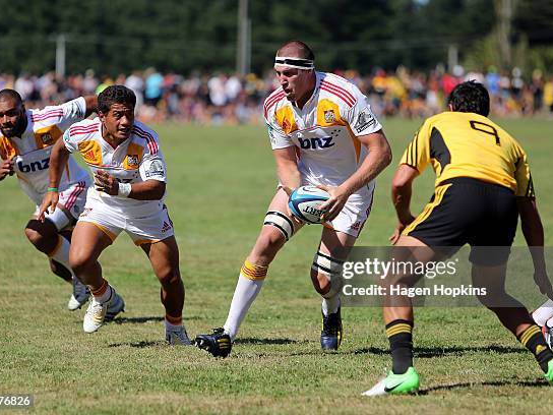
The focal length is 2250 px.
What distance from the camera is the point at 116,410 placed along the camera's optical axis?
42.0 feet

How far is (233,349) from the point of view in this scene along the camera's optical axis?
57.0 feet

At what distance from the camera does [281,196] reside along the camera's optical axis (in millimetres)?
16781

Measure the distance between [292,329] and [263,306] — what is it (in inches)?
104

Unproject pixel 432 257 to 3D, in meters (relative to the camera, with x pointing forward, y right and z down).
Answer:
(13.20, 0.91, 0.29)

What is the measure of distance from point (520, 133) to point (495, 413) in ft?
198

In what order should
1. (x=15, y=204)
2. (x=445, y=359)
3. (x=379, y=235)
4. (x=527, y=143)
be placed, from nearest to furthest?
(x=445, y=359) < (x=379, y=235) < (x=15, y=204) < (x=527, y=143)

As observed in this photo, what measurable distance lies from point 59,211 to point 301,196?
5.20 metres

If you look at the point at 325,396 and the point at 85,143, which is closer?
the point at 325,396

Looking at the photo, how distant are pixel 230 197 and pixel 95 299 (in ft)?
82.4

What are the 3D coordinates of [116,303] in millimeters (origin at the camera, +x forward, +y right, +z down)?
(19561, -1389, 834)

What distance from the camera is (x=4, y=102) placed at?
1967 cm

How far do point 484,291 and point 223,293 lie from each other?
10.4m

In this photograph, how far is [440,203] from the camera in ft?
43.4

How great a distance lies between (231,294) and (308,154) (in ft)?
22.1

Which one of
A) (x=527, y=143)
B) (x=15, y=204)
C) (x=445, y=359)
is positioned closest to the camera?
(x=445, y=359)

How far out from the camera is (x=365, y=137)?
16141 mm

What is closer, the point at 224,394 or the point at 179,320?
the point at 224,394

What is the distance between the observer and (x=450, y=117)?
13446 mm

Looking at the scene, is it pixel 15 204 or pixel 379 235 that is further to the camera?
pixel 15 204

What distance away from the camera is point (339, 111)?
53.3ft

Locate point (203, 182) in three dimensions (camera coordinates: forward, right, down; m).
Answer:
(48.62, -1.57, -0.54)

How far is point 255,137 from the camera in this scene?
7437cm
